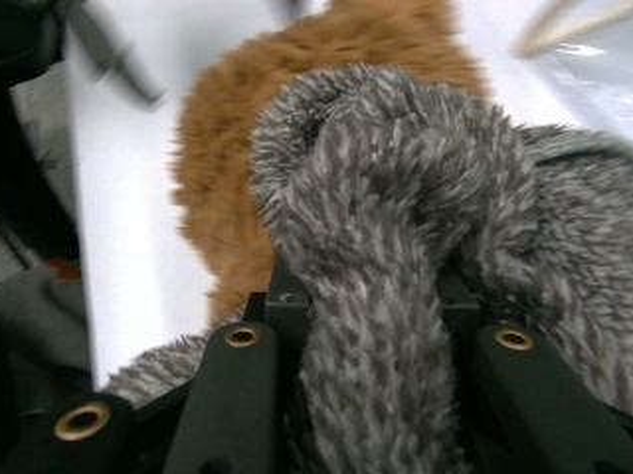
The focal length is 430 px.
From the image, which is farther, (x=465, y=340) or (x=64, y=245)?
(x=64, y=245)

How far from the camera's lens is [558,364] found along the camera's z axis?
6.3cm

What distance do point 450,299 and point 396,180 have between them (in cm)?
2.3

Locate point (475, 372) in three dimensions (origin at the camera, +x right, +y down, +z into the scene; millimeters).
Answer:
(25, 21, 67)

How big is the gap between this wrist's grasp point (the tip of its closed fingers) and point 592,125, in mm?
217

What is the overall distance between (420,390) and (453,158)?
0.135ft

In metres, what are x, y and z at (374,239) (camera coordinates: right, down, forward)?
(0.010, 0.000, 0.074)

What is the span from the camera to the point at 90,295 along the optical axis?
0.238m

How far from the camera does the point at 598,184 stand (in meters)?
0.100

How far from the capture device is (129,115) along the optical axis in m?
0.305

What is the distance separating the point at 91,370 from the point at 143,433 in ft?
0.948

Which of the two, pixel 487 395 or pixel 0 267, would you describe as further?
pixel 0 267

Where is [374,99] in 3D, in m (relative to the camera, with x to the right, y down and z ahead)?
(0.012, -0.028, 0.087)

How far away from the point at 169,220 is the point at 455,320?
0.705 ft

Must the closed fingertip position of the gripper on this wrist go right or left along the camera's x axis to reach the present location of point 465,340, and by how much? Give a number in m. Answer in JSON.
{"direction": "right", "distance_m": 0.019}

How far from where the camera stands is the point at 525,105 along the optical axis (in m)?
0.263

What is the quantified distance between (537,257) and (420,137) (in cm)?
3.7

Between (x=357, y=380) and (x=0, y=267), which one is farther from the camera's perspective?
(x=0, y=267)

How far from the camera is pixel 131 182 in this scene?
27.4 centimetres

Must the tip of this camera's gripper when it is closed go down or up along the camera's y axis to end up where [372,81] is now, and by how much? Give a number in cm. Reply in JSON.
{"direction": "up", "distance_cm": 3.9}

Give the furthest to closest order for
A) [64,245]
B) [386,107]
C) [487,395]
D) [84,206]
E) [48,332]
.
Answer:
[64,245] > [48,332] > [84,206] > [386,107] > [487,395]

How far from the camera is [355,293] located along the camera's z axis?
71 mm

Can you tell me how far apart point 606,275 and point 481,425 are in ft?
0.168

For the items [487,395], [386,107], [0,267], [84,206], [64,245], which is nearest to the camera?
[487,395]

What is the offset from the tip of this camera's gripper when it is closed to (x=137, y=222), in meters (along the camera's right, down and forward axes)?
(-0.116, -0.016, 0.146)

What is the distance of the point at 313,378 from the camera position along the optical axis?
0.221 feet

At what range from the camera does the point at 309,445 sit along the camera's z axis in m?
0.065
